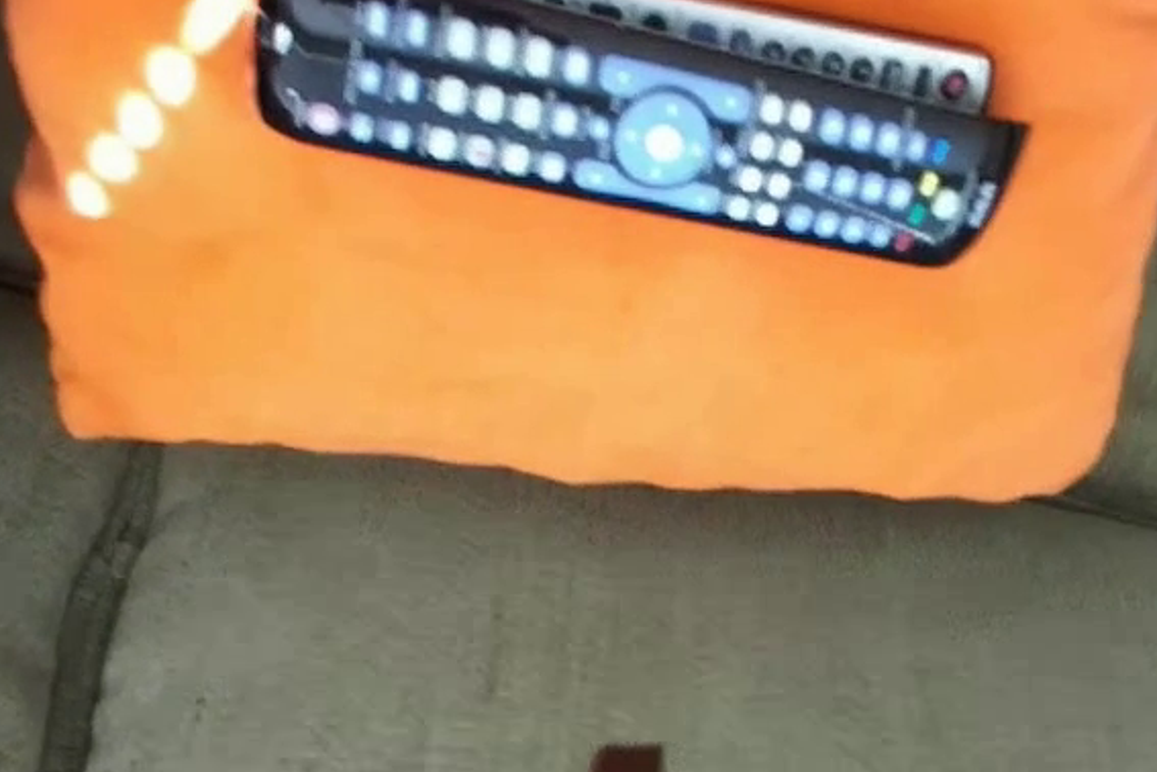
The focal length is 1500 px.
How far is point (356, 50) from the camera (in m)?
0.378
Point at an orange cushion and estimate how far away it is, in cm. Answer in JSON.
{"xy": [621, 370], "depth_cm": 47.9}
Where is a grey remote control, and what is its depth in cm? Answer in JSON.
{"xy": [835, 58], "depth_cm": 41.6}
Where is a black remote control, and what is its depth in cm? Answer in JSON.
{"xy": [639, 113], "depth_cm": 38.9}
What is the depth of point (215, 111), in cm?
41.6
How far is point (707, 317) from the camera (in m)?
0.470
